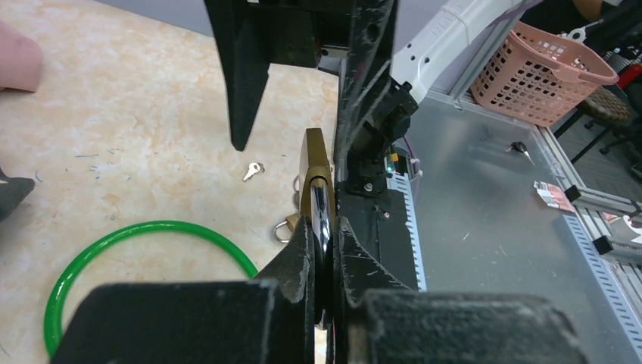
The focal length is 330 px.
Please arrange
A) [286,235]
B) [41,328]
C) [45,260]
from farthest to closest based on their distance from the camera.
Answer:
[286,235], [45,260], [41,328]

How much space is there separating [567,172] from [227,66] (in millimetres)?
833

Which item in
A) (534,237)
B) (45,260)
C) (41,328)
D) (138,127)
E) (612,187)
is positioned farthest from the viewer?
(612,187)

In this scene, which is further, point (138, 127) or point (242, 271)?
point (138, 127)

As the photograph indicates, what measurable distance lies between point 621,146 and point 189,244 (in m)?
3.927

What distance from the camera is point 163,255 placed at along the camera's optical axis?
0.364m

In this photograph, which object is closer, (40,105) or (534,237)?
(40,105)

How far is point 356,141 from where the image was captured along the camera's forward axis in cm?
52.8

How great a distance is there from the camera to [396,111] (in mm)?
460

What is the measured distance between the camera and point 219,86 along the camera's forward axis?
57.6cm

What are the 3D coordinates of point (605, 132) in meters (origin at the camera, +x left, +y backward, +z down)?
(-1.472, -1.706, -0.262)

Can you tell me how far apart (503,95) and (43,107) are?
89.1cm

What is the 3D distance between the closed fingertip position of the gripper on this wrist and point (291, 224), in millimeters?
287

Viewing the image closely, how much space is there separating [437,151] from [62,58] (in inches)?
26.18

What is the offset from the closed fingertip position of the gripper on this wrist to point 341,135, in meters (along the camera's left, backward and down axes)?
(-0.009, -0.047, -0.047)

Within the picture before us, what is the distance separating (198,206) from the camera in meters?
0.418

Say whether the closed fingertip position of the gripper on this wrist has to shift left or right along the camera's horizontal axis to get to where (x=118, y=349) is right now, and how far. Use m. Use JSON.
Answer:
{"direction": "left", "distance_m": 0.019}

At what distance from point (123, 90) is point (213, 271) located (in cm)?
33.4

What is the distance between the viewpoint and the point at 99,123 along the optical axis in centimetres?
45.1

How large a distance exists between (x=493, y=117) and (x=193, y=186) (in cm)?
73.1

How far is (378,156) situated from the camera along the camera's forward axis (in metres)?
0.544

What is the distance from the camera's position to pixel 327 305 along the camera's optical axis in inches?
4.11

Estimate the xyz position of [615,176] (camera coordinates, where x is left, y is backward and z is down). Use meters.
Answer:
(-2.319, -2.596, -0.046)

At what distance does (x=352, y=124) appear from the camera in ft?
0.673

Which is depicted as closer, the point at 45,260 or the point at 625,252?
the point at 45,260

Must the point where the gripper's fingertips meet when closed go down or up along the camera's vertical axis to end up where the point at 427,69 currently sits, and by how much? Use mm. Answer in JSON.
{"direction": "up", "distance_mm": 171}

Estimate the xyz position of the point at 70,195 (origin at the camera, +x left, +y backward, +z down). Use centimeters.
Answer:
(29.7, -37.5, 1.5)
